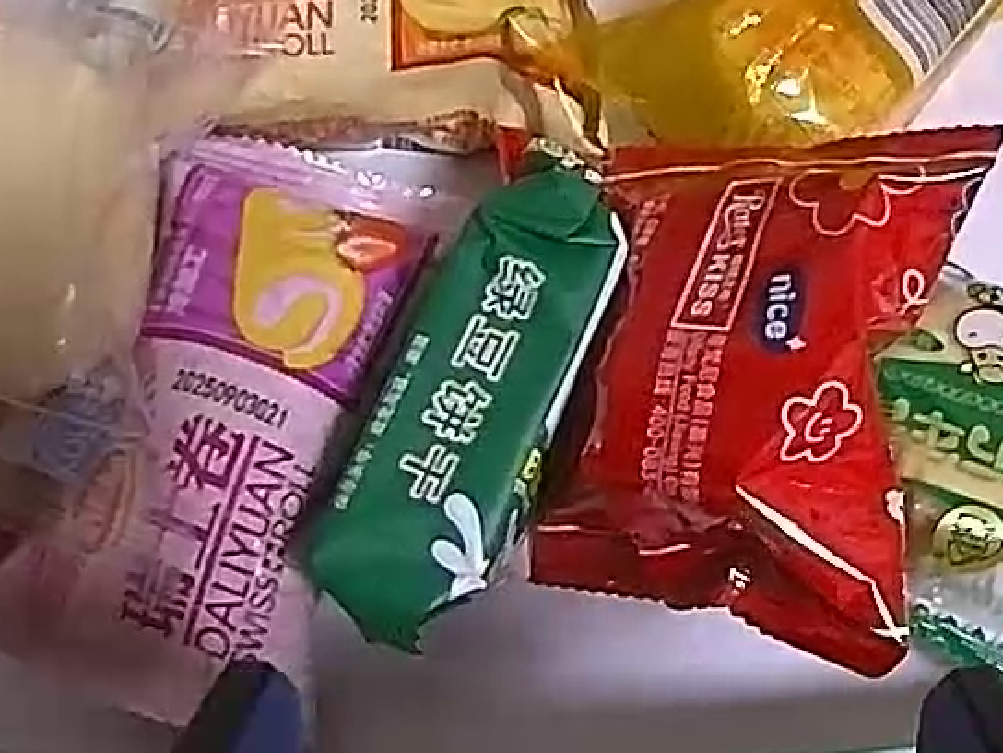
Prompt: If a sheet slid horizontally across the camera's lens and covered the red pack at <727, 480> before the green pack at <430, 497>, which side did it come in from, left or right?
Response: Right

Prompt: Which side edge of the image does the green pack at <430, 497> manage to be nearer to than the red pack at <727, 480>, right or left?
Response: Left

